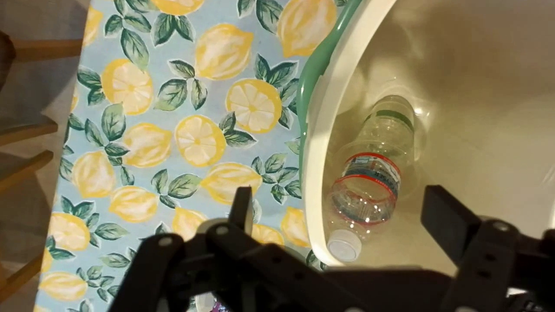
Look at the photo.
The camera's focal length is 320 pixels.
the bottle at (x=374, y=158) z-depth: 32.4 cm.
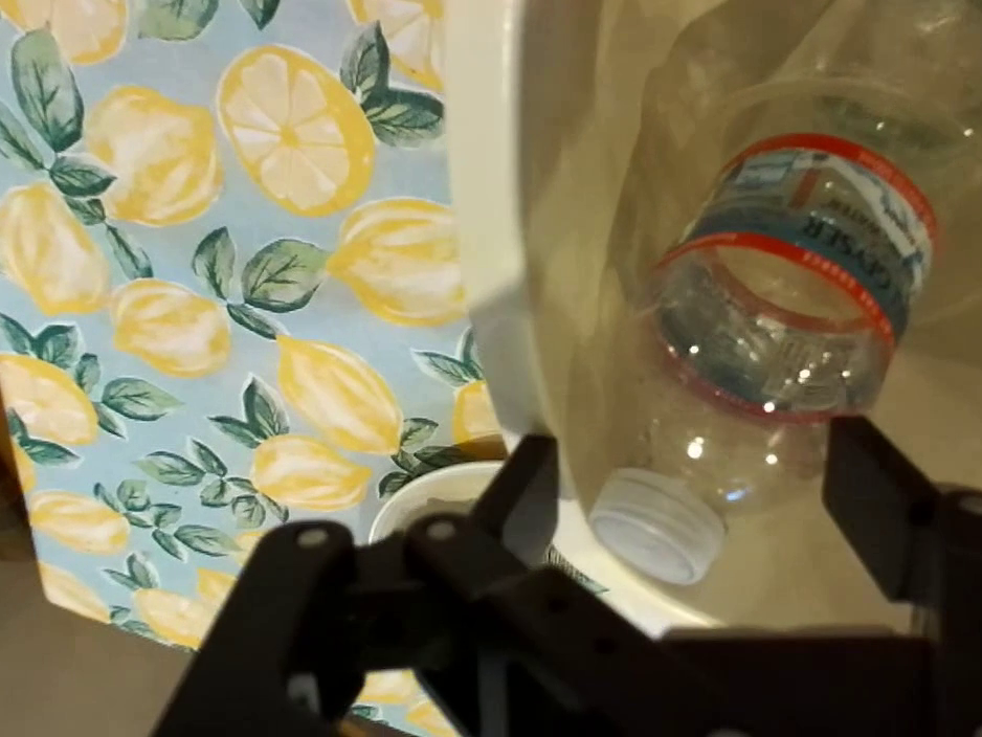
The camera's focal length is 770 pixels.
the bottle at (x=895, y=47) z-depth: 24.2 cm.
